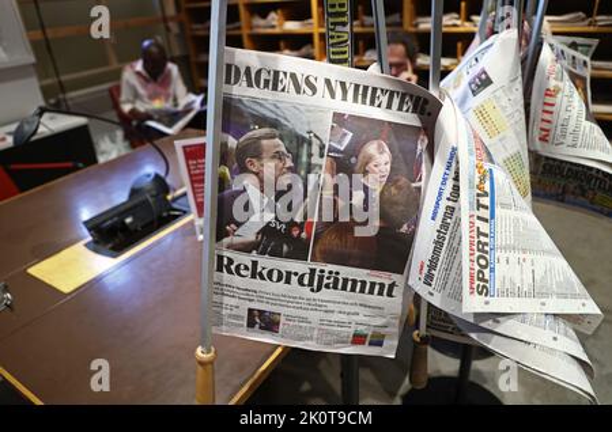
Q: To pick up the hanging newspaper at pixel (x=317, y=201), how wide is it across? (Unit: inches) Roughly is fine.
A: About 10 inches
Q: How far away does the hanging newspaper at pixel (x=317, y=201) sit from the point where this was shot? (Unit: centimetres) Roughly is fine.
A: About 69 centimetres
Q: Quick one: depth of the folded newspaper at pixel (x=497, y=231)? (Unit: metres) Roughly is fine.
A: About 0.67 metres
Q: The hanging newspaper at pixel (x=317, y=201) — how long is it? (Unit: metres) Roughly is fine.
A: About 0.38 metres
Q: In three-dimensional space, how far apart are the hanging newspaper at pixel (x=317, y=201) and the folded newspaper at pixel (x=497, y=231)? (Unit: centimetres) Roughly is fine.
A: About 24 centimetres
